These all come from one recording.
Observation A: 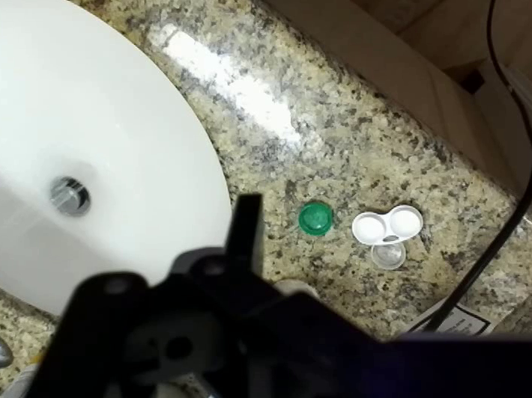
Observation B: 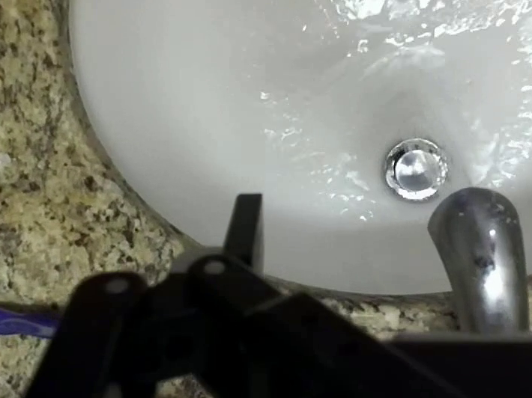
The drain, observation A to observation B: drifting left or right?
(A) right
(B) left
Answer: A
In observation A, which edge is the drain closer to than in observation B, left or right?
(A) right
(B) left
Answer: B
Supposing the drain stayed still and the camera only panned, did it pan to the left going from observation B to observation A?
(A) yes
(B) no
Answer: B
